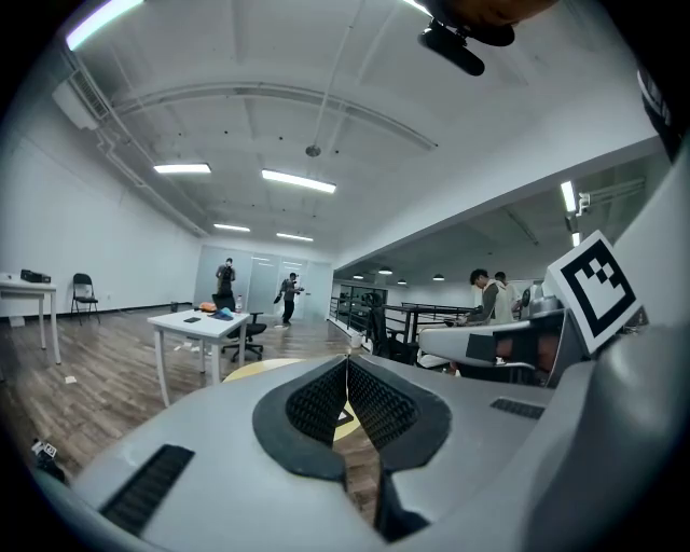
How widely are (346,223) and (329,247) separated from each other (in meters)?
1.25

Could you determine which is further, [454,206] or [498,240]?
[498,240]

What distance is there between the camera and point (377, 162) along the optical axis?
9.213 feet

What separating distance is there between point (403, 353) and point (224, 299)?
8.751 ft

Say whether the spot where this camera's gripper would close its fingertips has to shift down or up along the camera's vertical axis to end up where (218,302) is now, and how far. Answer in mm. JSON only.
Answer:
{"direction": "down", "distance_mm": 357}

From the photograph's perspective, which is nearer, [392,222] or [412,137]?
[412,137]

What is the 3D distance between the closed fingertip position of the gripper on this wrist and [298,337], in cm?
402.7

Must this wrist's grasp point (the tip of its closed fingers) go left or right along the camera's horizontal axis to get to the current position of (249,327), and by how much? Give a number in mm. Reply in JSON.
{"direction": "left", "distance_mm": 1527}

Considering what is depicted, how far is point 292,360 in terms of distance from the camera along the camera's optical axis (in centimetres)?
85.6

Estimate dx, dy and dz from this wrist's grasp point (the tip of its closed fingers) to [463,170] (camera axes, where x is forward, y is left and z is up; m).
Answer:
(1.463, -1.426, 1.353)

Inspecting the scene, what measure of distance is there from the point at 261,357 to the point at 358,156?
388.2 cm

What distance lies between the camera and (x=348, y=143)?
2439mm

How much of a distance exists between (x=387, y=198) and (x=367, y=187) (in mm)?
721

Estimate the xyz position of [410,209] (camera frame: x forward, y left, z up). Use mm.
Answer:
(2566, -1066, 1118)

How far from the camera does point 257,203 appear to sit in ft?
15.34

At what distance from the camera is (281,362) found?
0.80 m

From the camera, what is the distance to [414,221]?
2.44m

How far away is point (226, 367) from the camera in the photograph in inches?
66.66

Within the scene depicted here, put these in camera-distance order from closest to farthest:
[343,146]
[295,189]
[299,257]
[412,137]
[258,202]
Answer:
1. [412,137]
2. [343,146]
3. [295,189]
4. [258,202]
5. [299,257]

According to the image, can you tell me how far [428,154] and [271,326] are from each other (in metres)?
5.37

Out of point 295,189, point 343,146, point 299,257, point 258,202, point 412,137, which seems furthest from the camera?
point 299,257

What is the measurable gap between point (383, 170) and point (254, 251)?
5100 mm

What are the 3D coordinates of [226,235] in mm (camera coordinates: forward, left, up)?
(5249, 4518, 1501)

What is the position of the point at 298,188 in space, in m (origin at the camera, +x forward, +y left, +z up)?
(3.875, 1.282, 2.281)

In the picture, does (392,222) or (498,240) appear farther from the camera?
(498,240)

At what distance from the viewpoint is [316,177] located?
3.44 m

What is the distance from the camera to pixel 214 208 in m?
4.67
